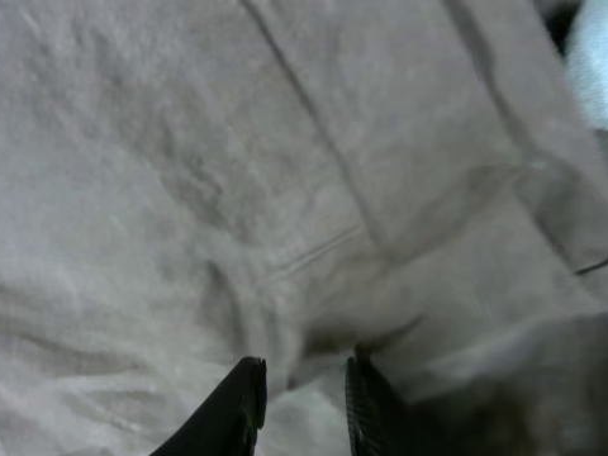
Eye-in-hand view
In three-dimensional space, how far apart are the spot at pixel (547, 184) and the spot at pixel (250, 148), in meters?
0.067
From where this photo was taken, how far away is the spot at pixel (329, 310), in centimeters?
10.7
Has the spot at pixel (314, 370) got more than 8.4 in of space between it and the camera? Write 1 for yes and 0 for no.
0
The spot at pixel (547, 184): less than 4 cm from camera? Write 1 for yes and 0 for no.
0
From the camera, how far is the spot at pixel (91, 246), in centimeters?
13.2
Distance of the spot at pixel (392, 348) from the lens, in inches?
4.1
